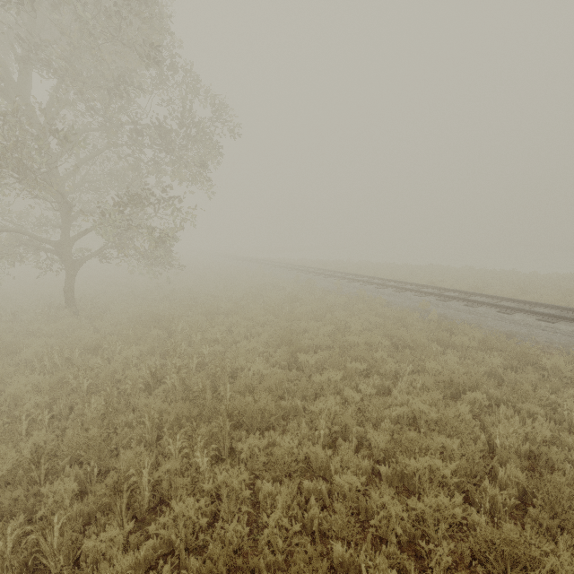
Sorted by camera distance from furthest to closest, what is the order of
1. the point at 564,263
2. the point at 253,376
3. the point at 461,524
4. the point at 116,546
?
1. the point at 564,263
2. the point at 253,376
3. the point at 461,524
4. the point at 116,546

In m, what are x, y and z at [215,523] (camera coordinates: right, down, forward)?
(-0.89, 2.94, 3.56)

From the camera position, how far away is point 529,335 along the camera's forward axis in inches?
354

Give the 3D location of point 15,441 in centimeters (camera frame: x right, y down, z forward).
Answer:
(-456, 260, 482)

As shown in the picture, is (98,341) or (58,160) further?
(58,160)

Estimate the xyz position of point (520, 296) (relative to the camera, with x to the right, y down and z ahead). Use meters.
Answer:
(12.19, 0.49, 14.97)

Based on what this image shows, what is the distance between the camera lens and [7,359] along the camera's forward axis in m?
8.46

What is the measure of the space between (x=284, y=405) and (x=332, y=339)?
12.4 feet

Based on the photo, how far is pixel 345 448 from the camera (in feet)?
14.6

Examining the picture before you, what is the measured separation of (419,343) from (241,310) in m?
7.64

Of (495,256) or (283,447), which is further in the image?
(495,256)

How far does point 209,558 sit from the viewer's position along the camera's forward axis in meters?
3.23

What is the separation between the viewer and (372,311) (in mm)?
12398

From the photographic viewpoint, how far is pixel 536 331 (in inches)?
364

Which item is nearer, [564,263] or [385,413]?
[385,413]

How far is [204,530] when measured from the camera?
146 inches

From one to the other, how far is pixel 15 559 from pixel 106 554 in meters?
0.92

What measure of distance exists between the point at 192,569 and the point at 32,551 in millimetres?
1759

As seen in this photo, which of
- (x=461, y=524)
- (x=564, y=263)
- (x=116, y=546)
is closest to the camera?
(x=116, y=546)
